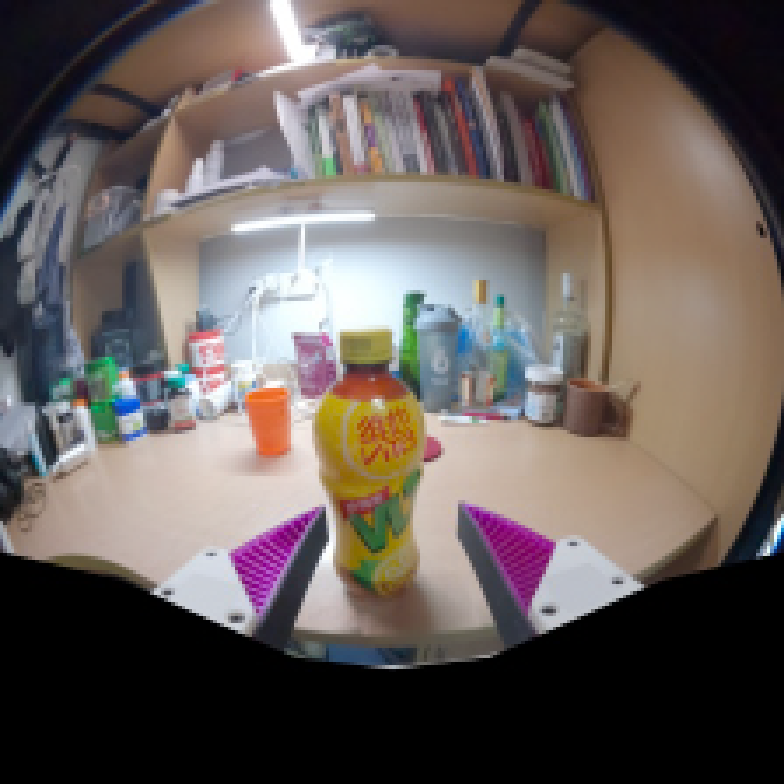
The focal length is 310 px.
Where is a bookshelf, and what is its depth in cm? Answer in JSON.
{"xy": [421, 134], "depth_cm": 44.3}
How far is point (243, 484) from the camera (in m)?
0.366
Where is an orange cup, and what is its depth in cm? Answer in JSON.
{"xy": [267, 418], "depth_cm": 43.0}
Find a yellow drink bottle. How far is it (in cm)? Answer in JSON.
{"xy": [372, 474], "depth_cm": 16.0}
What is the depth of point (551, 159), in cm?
46.5
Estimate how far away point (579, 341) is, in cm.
58.0
